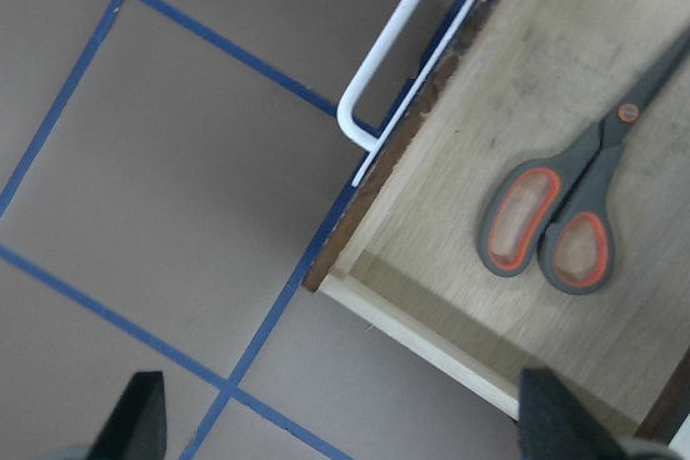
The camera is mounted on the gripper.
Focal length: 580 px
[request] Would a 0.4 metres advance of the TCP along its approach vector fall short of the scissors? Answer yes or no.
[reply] No.
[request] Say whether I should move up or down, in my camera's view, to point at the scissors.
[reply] Up, in its own frame.
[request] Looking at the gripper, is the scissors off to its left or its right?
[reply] Right, that's it.
